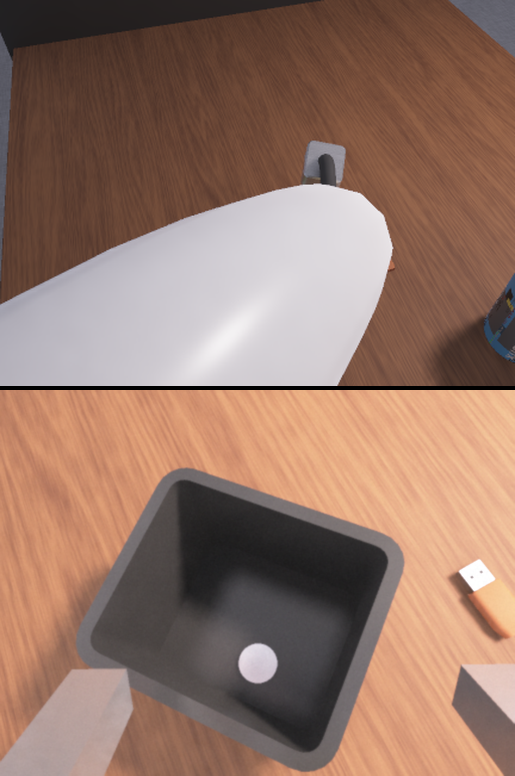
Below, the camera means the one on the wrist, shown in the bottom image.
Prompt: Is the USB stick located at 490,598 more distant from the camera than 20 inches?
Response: No.

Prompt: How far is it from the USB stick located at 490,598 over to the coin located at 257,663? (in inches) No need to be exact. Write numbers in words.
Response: Five inches.

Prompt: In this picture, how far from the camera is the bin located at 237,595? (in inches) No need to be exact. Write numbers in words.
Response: Eight inches.

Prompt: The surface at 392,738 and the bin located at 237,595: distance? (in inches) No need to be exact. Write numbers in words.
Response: Four inches.

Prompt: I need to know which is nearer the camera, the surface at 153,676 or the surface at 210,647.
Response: The surface at 153,676.

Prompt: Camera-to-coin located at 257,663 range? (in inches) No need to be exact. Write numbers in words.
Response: Seven inches.

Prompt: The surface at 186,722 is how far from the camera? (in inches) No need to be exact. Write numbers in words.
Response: Seven inches.

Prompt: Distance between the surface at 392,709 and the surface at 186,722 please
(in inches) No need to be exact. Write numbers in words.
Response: Four inches.

